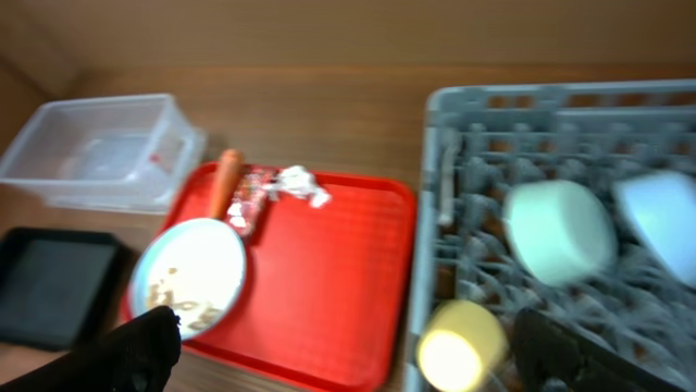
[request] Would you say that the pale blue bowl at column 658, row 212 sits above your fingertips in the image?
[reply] Yes.
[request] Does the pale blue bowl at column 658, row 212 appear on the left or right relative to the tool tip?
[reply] Right.
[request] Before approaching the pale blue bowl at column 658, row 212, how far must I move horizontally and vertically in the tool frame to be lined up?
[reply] Right 29.9 centimeters, down 8.4 centimeters.
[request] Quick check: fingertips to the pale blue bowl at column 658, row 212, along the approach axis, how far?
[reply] 22.8 centimeters.
